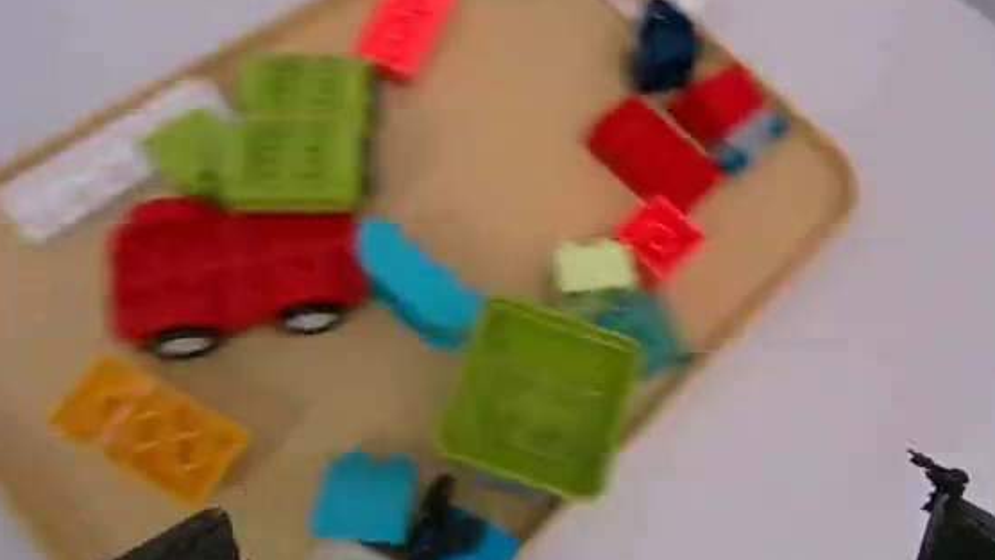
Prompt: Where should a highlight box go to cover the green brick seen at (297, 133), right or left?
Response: Left.

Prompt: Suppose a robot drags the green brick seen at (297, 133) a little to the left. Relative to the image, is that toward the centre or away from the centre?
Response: Away from the centre.

